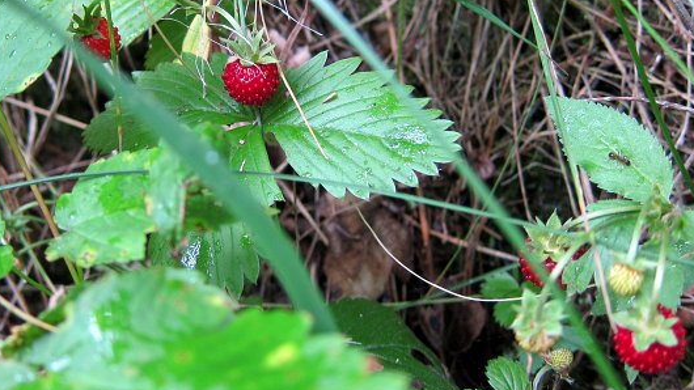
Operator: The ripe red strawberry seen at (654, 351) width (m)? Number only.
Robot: 0.011
